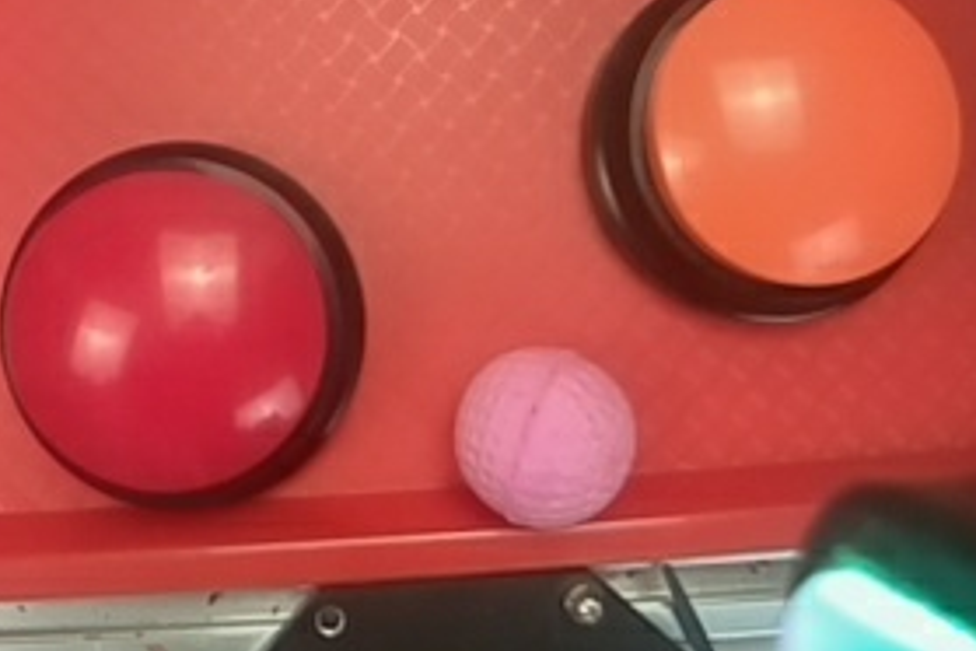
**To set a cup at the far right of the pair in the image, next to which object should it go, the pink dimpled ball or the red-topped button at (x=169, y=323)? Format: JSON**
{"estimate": "the pink dimpled ball"}

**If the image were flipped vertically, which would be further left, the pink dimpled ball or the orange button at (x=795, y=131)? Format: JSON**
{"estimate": "the pink dimpled ball"}

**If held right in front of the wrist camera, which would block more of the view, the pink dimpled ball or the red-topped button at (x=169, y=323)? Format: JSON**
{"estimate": "the red-topped button"}

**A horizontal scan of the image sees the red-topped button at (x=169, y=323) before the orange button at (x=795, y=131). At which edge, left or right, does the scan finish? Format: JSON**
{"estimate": "right"}

